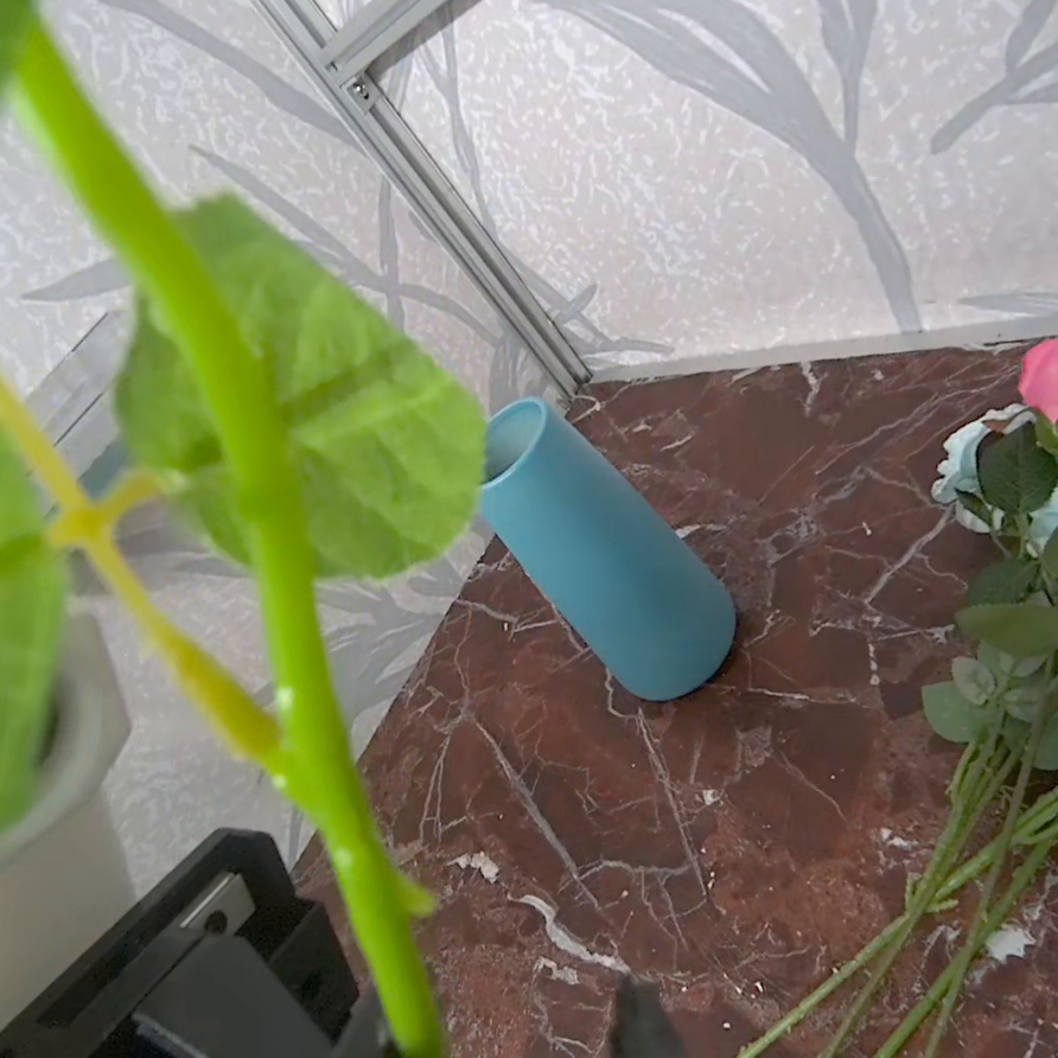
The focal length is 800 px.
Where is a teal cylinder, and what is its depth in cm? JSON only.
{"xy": [601, 552], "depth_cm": 49.1}
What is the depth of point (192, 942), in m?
0.15
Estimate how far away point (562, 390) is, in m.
0.96
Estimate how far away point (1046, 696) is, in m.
0.38
